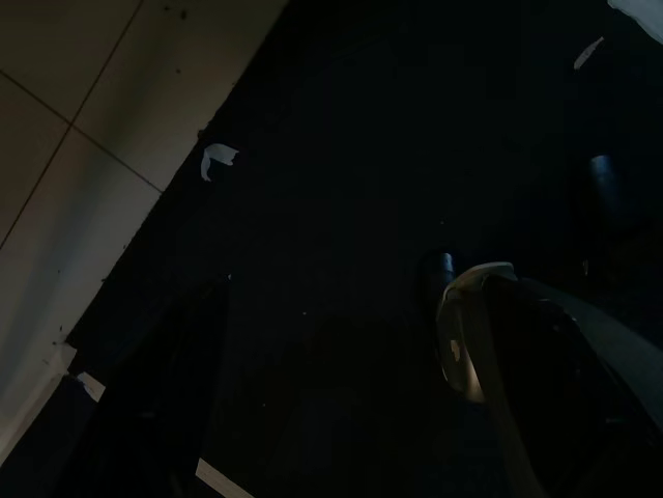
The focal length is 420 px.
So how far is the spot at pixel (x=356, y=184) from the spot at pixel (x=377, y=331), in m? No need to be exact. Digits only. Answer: 0.22
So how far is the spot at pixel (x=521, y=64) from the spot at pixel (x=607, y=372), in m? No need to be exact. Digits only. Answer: 0.62
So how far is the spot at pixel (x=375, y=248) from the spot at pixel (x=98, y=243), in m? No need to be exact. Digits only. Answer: 0.43
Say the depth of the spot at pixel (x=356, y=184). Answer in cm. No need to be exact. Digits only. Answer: 62
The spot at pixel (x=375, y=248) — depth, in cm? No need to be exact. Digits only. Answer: 63
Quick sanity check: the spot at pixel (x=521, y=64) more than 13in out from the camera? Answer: yep
